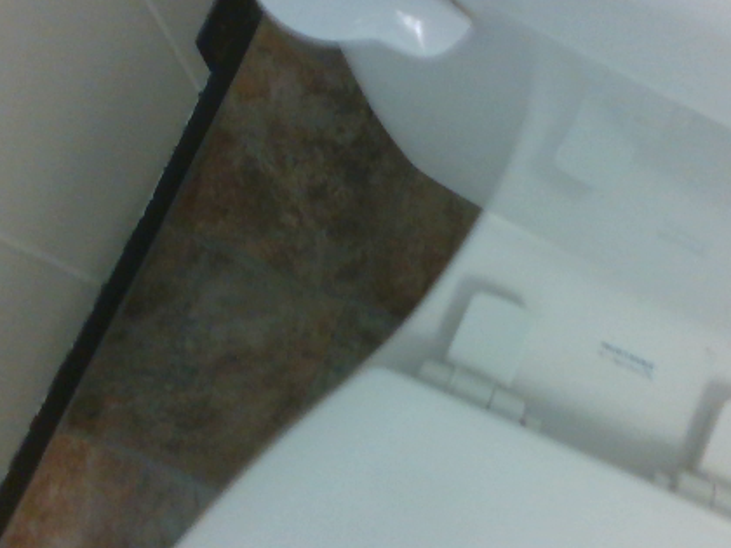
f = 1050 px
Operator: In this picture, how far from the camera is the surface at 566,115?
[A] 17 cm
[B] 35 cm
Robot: B
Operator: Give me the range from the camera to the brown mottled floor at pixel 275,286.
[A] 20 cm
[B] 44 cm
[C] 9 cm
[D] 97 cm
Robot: D
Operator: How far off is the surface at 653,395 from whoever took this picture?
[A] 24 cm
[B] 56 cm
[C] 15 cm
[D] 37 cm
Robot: B
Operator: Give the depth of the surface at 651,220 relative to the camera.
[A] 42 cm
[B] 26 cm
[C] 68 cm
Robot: A
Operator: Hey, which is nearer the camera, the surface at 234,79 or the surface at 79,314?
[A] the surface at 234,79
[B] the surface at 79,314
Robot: B
